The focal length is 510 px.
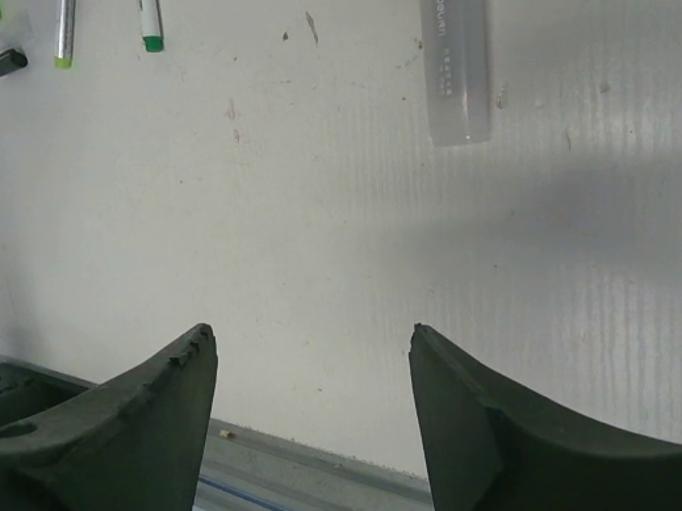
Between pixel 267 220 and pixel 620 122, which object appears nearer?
pixel 620 122

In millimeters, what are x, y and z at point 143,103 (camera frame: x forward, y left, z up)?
(322, 125, 97)

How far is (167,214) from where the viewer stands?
334 mm

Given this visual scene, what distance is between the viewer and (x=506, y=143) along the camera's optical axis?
0.685 ft

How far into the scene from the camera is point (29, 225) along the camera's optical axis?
44.2cm

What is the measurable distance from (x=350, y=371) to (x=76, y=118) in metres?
0.270

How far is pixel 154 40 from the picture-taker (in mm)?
293

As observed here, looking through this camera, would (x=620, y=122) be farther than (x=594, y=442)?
Yes

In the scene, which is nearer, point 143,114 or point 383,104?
point 383,104

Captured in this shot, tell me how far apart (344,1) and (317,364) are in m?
0.186

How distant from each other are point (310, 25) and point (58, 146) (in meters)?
0.251

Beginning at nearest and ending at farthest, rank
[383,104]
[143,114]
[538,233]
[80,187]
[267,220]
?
[538,233], [383,104], [267,220], [143,114], [80,187]

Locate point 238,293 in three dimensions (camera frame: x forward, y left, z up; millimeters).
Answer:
(314, 64, -24)

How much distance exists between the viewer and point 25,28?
1.227 ft

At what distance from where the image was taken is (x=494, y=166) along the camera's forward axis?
21.3 cm

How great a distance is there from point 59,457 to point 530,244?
0.192 m

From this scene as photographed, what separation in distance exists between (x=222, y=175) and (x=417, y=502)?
0.214m

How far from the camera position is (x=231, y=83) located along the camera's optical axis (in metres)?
0.279

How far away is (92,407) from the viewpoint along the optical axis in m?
0.082

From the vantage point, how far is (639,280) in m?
0.194

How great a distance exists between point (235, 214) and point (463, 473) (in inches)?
9.10

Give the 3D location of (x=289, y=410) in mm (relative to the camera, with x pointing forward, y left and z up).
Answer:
(312, 32, -96)

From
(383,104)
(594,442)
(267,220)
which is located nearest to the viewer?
(594,442)
